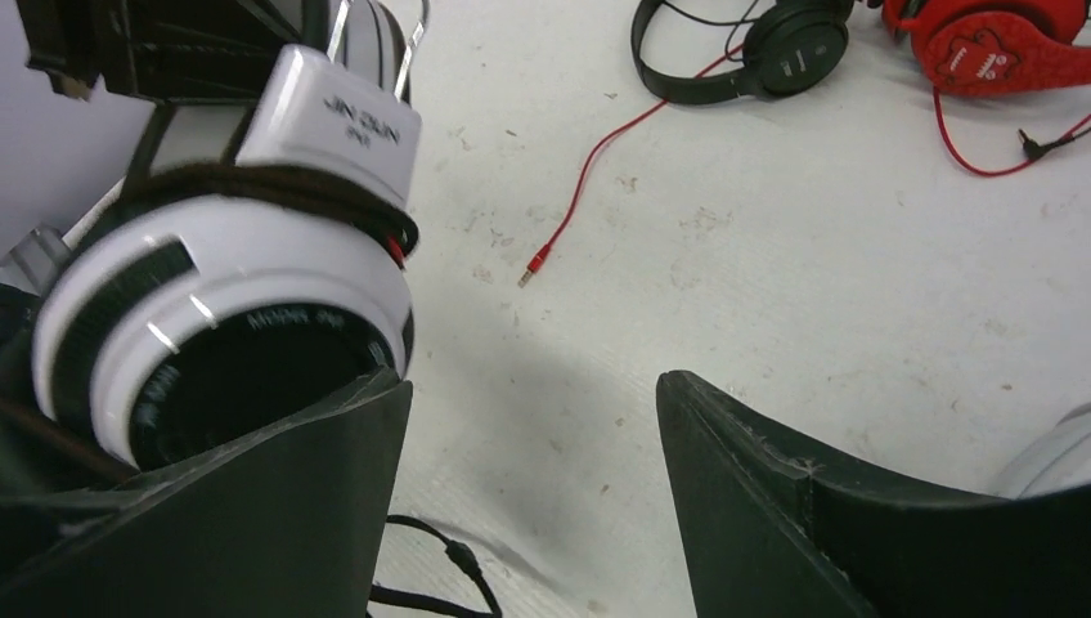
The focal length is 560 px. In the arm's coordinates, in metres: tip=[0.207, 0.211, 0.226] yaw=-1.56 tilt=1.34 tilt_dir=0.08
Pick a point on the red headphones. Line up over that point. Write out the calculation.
Red headphones: pixel (993, 48)
Where the gripper would land: (637, 491)
Gap right in the picture ≈ 0.245 m
Gap up in the picture ≈ 0.243 m
Picture right, in the arm's axes = (cos(yaw), sin(yaw)) = (cos(-1.56), sin(-1.56)) = (0.011, -1.000)
Picture up, in the arm's axes = (-sin(yaw), cos(yaw)) = (1.000, 0.011)
Move = gap right × picture right + gap up × picture up = 0.245 × (0.011, -1.000) + 0.243 × (1.000, 0.011) = (0.246, -0.242) m
New position = tip + move = (0.207, 0.211) + (0.246, -0.242) = (0.453, -0.031) m
Distance to move = √(0.246² + (-0.242)²) = 0.345 m
Lined up already (within 0.02 m)? 0.345 ≥ 0.02, so no
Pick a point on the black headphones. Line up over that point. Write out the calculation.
Black headphones: pixel (797, 37)
Where the gripper would land: (637, 491)
Gap right in the picture ≈ 0.140 m
Gap up in the picture ≈ 0.287 m
Picture right, in the arm's axes = (cos(yaw), sin(yaw)) = (cos(-1.56), sin(-1.56)) = (0.011, -1.000)
Picture up, in the arm's axes = (-sin(yaw), cos(yaw)) = (1.000, 0.011)
Move = gap right × picture right + gap up × picture up = 0.140 × (0.011, -1.000) + 0.287 × (1.000, 0.011) = (0.289, -0.137) m
New position = tip + move = (0.207, 0.211) + (0.289, -0.137) = (0.496, 0.074) m
Distance to move = √(0.289² + (-0.137)²) = 0.320 m
Lined up already (within 0.02 m)? 0.320 ≥ 0.02, so no
